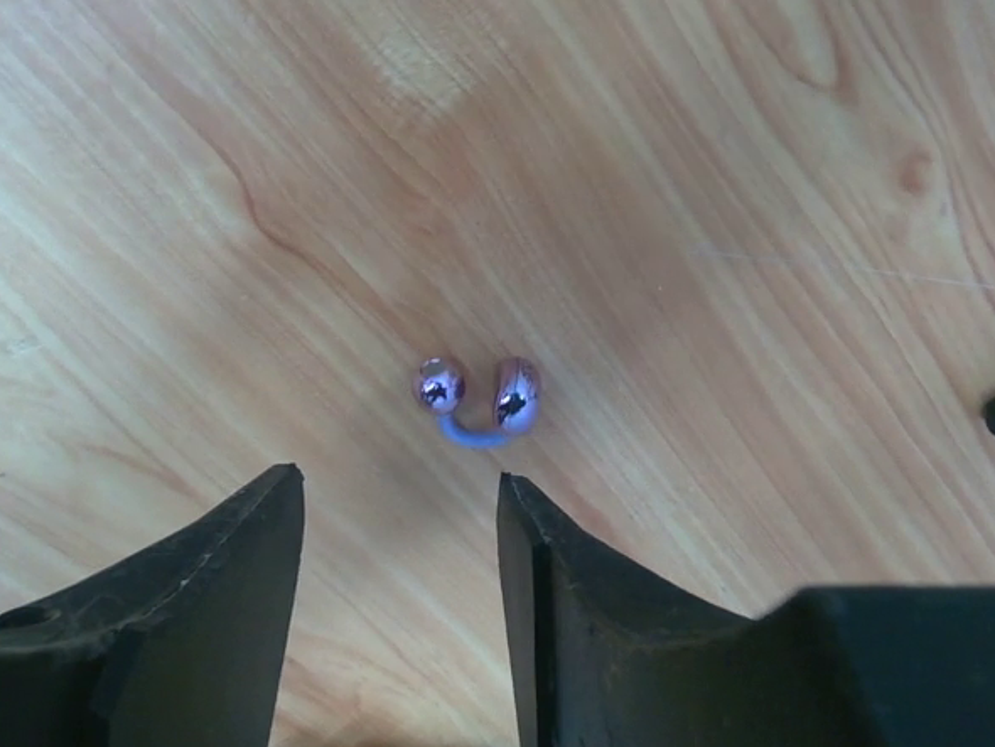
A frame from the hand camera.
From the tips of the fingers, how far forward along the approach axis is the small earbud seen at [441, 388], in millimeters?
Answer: approx. 32 mm
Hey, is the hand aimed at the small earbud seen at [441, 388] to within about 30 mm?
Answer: yes
